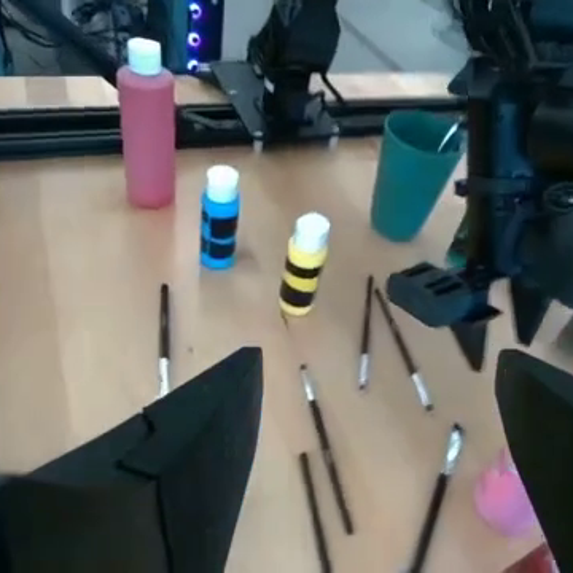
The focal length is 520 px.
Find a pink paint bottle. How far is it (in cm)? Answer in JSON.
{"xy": [145, 88], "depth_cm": 45.2}
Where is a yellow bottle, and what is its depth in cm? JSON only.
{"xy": [309, 244], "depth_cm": 42.1}
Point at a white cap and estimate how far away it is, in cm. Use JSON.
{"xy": [142, 48], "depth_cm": 44.5}
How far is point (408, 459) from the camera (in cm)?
40.1
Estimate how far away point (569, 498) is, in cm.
7.9
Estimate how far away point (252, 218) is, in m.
0.562
